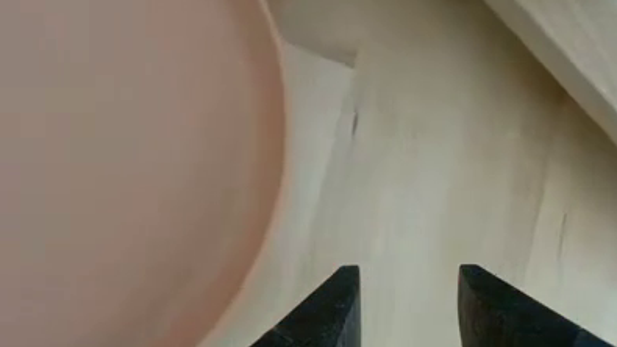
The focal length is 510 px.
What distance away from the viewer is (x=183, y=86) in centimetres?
17.3

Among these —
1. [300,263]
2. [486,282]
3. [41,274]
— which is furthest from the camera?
[300,263]

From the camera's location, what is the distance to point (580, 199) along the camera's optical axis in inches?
8.26

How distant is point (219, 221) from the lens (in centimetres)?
17.1

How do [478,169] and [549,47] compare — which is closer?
[549,47]

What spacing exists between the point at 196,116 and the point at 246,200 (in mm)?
32

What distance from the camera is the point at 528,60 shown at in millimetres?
210

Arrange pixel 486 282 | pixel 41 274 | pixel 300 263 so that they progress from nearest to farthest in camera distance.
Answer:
pixel 486 282
pixel 41 274
pixel 300 263

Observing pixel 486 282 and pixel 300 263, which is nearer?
pixel 486 282

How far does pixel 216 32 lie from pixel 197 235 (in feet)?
0.224

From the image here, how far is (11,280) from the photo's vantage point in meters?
0.155

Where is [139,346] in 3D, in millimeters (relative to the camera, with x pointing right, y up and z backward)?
(-51, -53, -158)

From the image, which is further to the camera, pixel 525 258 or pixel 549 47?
pixel 525 258

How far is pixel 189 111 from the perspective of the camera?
172 millimetres

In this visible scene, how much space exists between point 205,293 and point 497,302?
107 millimetres

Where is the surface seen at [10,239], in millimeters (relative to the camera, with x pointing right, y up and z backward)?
(-85, -19, -156)

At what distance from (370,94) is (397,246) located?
5.8 cm

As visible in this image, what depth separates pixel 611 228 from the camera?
0.698ft

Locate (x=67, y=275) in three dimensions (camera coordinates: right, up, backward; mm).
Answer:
(-71, -31, -158)

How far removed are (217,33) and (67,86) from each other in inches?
1.94

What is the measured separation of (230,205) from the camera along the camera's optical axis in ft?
0.566

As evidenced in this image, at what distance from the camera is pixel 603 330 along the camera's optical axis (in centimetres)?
20.7

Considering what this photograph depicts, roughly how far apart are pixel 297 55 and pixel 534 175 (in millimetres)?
110
